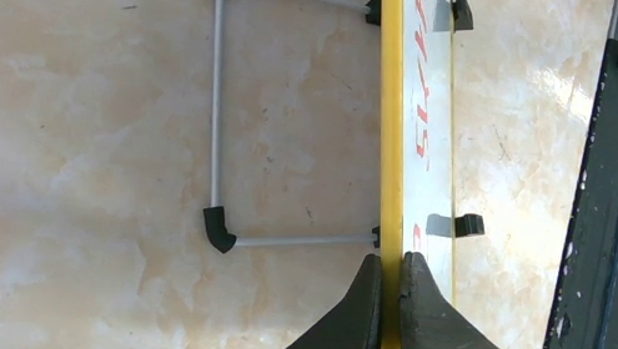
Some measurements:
What distance separates the surface at x=340, y=206 from the surface at x=160, y=232? 10.6 centimetres
What distance separates the surface at x=604, y=82 from the surface at x=117, y=253? 42.7 centimetres
What distance separates the surface at x=395, y=181 from the surface at x=121, y=62? 19.8 centimetres
